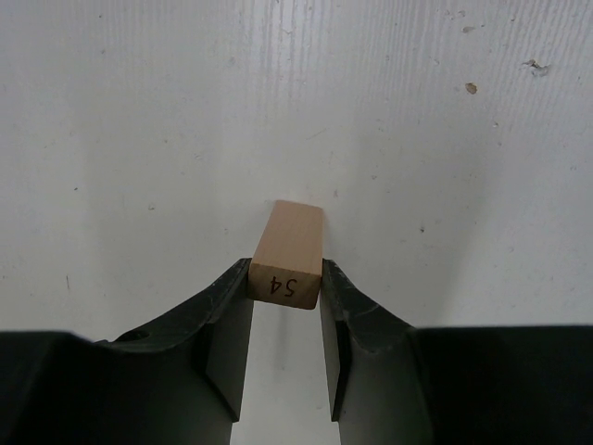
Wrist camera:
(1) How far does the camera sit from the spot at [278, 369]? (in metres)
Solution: 0.228
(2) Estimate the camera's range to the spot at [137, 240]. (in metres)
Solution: 0.209
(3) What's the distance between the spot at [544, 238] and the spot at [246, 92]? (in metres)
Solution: 0.165
